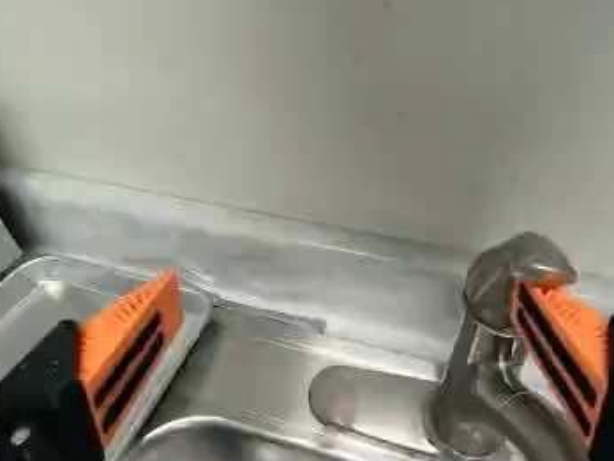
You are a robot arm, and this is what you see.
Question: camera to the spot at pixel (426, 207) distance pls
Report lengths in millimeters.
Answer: 359 millimeters

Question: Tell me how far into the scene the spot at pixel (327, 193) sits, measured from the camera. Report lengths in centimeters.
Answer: 38 centimeters

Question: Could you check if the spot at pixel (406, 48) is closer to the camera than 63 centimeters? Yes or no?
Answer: Yes

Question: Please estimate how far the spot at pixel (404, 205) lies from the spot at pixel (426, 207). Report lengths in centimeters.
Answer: 2 centimeters

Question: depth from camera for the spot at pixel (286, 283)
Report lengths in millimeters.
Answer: 443 millimeters

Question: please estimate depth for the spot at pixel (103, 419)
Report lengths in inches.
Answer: 5 inches

